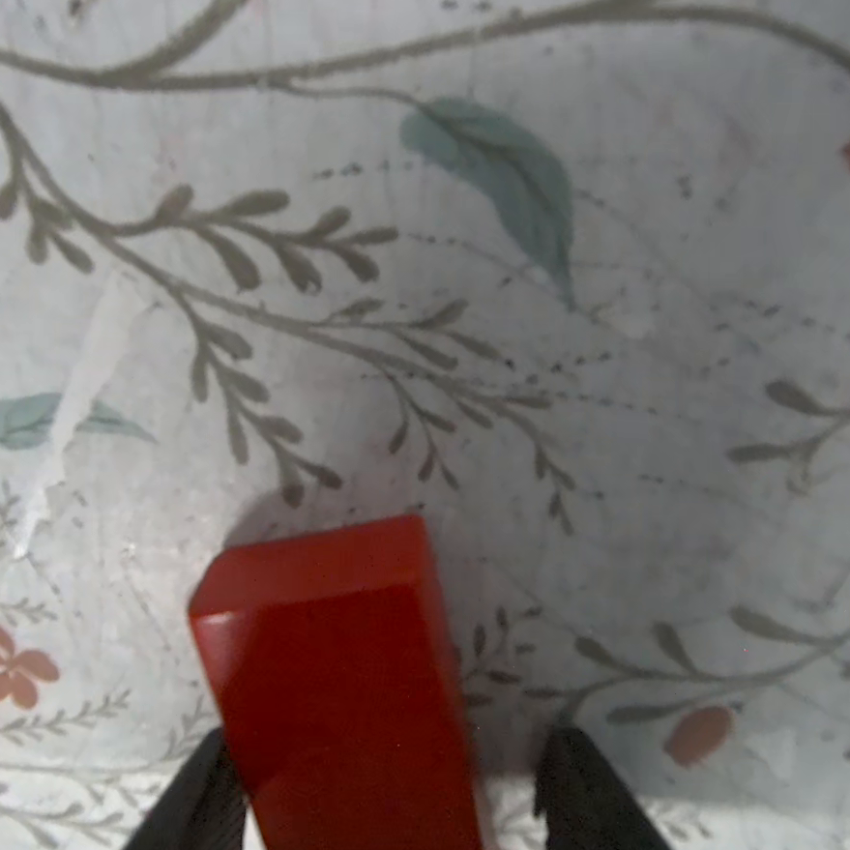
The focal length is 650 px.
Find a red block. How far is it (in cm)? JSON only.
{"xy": [318, 615], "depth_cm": 7.6}
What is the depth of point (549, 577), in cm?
8.8
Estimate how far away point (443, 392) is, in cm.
8.2
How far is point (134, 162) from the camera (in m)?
0.077
